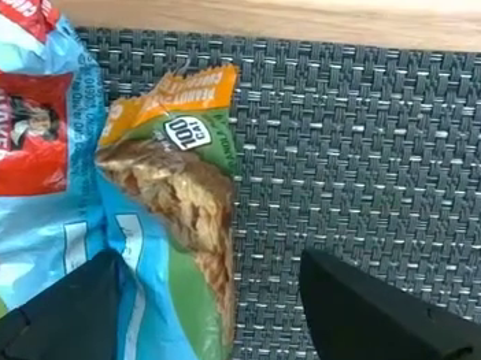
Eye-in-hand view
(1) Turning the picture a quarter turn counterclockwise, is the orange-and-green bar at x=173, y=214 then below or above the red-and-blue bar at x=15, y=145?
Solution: Above
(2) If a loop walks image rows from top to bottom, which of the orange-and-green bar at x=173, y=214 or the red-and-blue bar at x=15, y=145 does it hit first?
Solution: The red-and-blue bar
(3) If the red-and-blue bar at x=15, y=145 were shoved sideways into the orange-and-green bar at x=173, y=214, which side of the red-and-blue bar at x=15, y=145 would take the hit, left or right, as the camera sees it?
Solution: Right
